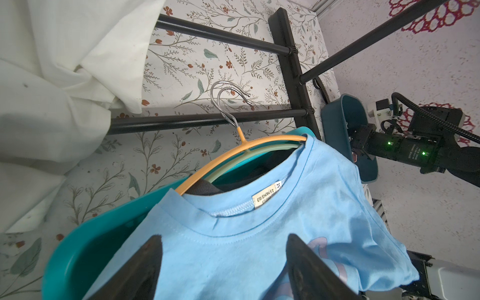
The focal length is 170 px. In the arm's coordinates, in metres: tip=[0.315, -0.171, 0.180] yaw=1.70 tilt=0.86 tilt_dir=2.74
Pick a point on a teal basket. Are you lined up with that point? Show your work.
Teal basket: pixel (85, 250)
Going straight down, the gripper lands at: (196, 227)
Gap right in the picture ≈ -0.073 m
Gap up in the picture ≈ -0.010 m
Picture right, in the arm's axes = (cos(yaw), sin(yaw)) = (cos(1.70), sin(1.70)) = (-0.129, 0.992)
Picture up, in the arm's axes = (-sin(yaw), cos(yaw)) = (-0.992, -0.129)
Move = gap right × picture right + gap up × picture up = -0.073 × (-0.129, 0.992) + (-0.010) × (-0.992, -0.129) = (0.019, -0.071) m
New position = tip + move = (0.315, -0.171) + (0.019, -0.071) = (0.334, -0.242) m
Distance to move = √(0.019² + (-0.071)²) = 0.073 m
Lined up (within 0.02 m)? 0.073 ≥ 0.02, so no
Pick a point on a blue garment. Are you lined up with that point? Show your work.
Blue garment: pixel (224, 259)
Going straight down, the gripper lands at: (196, 227)
Gap right in the picture ≈ 0.029 m
Gap up in the picture ≈ -0.028 m
Picture right, in the arm's axes = (cos(yaw), sin(yaw)) = (cos(1.70), sin(1.70)) = (-0.129, 0.992)
Picture up, in the arm's axes = (-sin(yaw), cos(yaw)) = (-0.992, -0.129)
Move = gap right × picture right + gap up × picture up = 0.029 × (-0.129, 0.992) + (-0.028) × (-0.992, -0.129) = (0.024, 0.032) m
New position = tip + move = (0.315, -0.171) + (0.024, 0.032) = (0.339, -0.139) m
Distance to move = √(0.024² + 0.032²) = 0.040 m
Lined up (within 0.02 m)? 0.040 ≥ 0.02, so no
